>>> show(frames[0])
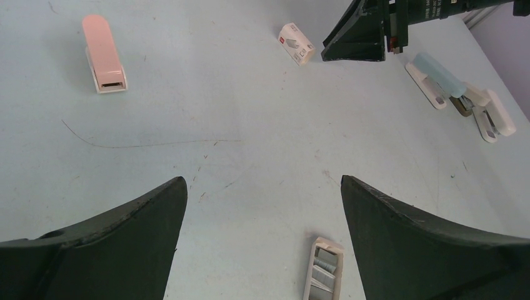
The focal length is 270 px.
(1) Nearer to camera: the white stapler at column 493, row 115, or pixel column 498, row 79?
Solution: the white stapler at column 493, row 115
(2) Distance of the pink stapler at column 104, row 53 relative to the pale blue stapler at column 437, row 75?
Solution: 49.9 cm
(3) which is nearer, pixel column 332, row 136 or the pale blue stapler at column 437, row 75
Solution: pixel column 332, row 136
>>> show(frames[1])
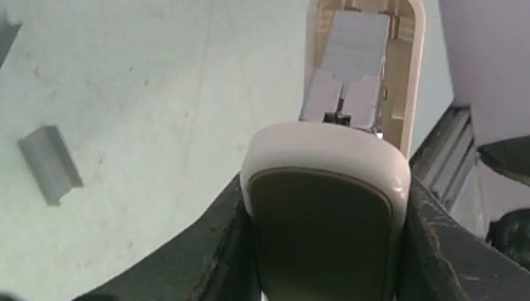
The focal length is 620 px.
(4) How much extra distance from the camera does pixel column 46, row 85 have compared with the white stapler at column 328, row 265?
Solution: 10.7 cm
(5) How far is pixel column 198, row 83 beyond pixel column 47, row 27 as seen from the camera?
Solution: 7.5 cm
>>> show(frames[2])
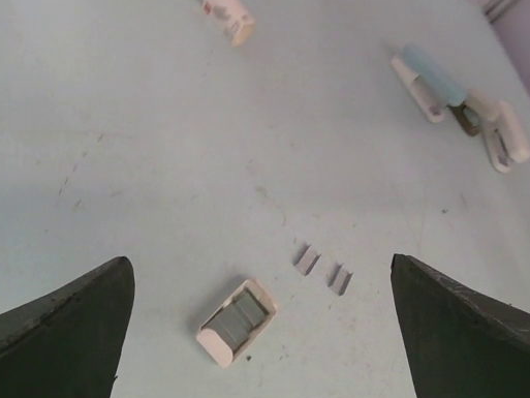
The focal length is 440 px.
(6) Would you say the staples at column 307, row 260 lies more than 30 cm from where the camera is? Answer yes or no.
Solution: yes
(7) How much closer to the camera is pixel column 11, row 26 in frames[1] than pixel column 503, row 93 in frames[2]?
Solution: 51.5 cm
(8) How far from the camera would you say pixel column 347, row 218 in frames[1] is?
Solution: 11.4 cm
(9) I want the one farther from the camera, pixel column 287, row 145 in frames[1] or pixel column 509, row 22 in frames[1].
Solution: pixel column 509, row 22 in frames[1]
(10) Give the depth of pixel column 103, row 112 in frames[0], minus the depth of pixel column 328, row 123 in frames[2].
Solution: -22.0 cm
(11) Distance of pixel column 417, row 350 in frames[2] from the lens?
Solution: 12.4 cm
